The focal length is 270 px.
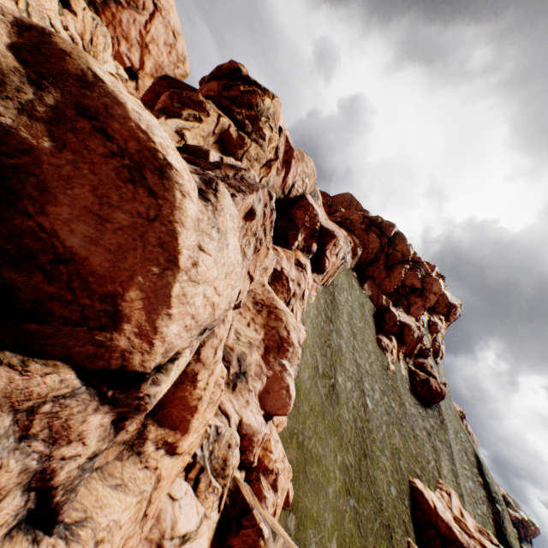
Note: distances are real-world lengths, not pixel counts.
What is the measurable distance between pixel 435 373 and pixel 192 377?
61.4 m

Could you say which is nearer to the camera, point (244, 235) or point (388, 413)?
point (244, 235)

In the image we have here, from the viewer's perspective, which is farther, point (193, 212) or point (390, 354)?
point (390, 354)

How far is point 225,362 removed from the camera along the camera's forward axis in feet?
40.7

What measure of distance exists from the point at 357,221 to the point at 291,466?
4080 centimetres

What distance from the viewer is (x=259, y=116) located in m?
15.3

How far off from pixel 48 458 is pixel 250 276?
9645mm

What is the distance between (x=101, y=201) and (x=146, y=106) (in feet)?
54.8

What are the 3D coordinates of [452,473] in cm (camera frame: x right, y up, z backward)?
(2667, -2987, -4094)

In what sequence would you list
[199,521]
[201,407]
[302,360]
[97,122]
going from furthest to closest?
[302,360]
[199,521]
[201,407]
[97,122]

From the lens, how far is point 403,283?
59.2 metres

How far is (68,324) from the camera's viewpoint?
315 cm

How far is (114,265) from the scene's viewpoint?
132 inches

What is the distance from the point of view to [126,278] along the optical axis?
3.40 meters

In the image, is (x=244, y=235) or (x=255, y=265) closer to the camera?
(x=244, y=235)

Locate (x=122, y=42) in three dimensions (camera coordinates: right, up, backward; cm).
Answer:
(-2933, 4470, -5288)

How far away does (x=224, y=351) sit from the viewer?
1277 centimetres

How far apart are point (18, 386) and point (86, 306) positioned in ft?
3.11

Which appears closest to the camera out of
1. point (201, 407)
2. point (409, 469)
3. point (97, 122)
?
point (97, 122)

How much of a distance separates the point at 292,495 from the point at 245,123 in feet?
75.0

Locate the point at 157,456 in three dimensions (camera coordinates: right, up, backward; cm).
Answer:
(-251, -396, -594)

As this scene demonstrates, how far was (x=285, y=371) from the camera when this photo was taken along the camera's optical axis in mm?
15398

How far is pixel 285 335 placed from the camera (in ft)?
53.1
